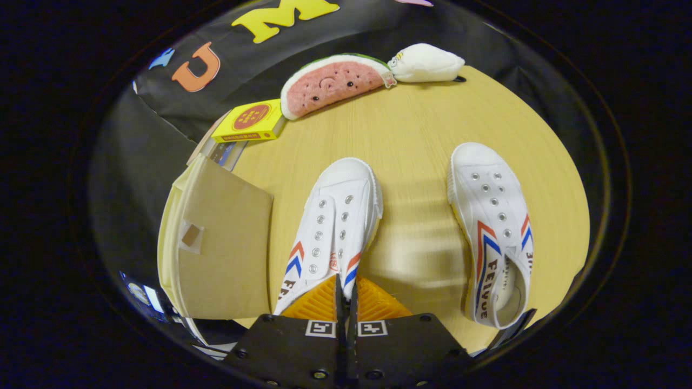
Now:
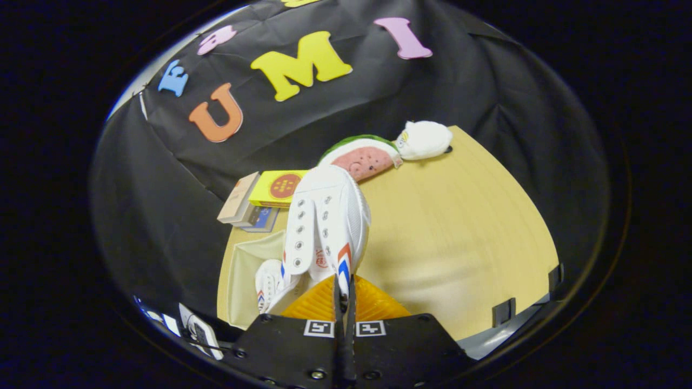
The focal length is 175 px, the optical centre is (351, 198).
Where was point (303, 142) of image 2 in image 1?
[282, 76]
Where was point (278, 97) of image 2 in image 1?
[256, 40]
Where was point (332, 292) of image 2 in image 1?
on the gripper
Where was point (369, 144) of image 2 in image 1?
[349, 59]
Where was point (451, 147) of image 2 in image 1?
[463, 78]
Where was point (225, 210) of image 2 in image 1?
[194, 157]
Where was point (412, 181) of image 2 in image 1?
[407, 103]
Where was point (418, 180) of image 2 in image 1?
[415, 102]
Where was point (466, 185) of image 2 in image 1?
[485, 117]
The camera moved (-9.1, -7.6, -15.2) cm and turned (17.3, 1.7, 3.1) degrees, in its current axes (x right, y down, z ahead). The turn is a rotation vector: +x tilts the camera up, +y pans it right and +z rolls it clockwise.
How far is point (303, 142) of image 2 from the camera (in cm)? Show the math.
Match in image 1: (282, 76)
Lens distortion: too large to triangulate
Estimated depth ≈ 77.2 cm
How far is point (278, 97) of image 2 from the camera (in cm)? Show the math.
Match in image 1: (256, 40)
Lens distortion: too large to triangulate
Estimated depth ≈ 59.4 cm
